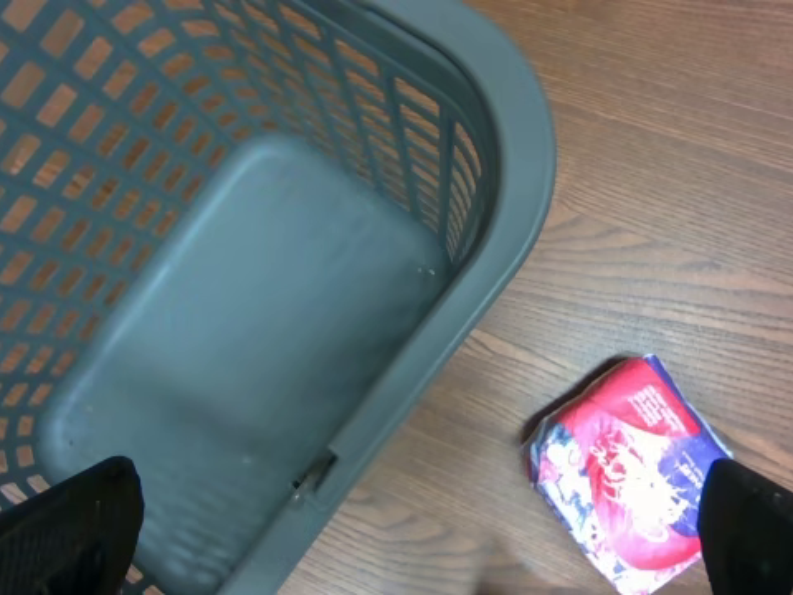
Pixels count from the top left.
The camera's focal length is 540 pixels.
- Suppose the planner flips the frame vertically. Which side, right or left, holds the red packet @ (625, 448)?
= right
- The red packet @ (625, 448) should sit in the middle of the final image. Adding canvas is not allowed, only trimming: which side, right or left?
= left
